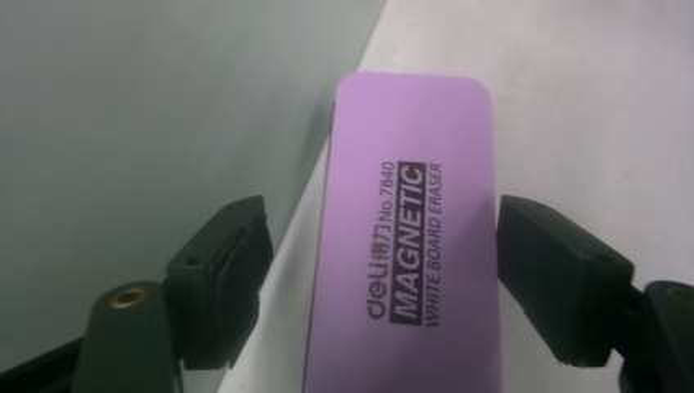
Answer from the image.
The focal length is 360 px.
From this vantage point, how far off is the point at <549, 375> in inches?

4.8 inches

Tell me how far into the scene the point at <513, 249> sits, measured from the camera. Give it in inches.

3.4 inches

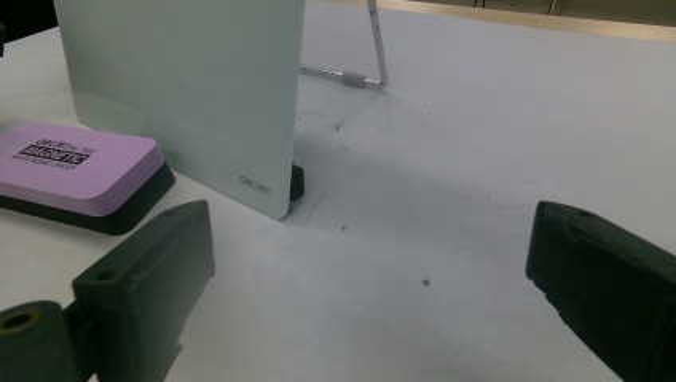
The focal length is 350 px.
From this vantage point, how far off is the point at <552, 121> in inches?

8.7 inches

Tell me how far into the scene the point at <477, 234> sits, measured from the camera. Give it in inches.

6.3 inches

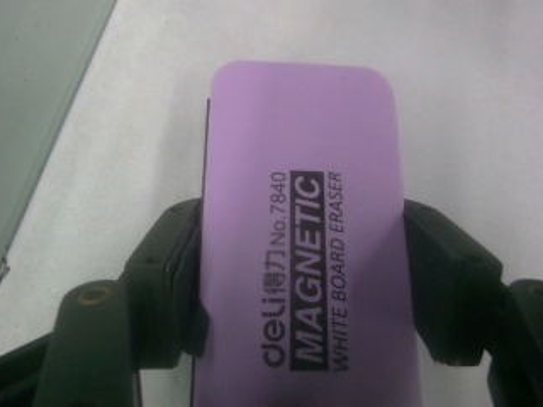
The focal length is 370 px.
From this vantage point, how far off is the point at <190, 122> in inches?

4.9 inches

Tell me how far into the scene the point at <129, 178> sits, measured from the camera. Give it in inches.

4.6 inches

